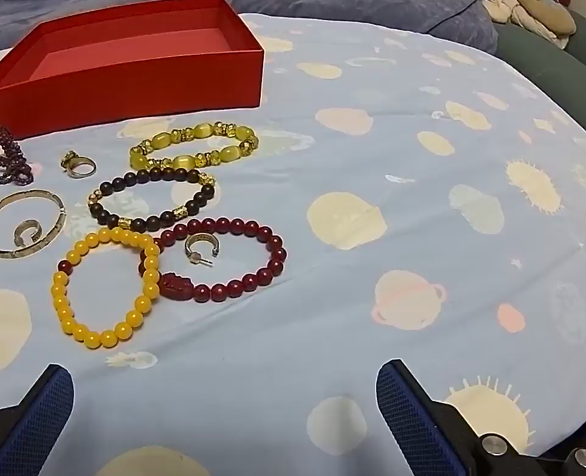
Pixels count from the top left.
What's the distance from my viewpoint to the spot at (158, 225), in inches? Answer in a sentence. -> The distance between the lens and the spot at (158, 225) is 7.5 inches.
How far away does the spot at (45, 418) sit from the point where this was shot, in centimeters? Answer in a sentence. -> The camera is separated from the spot at (45, 418) by 7.7 centimeters.
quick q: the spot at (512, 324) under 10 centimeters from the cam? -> No.
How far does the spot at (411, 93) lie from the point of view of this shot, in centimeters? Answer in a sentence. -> From the lens, the spot at (411, 93) is about 35.5 centimeters away.
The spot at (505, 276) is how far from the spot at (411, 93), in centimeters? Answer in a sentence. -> The segment joining the spot at (411, 93) and the spot at (505, 276) has a length of 22.8 centimeters.
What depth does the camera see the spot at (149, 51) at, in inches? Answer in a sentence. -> The camera is separated from the spot at (149, 51) by 14.6 inches.
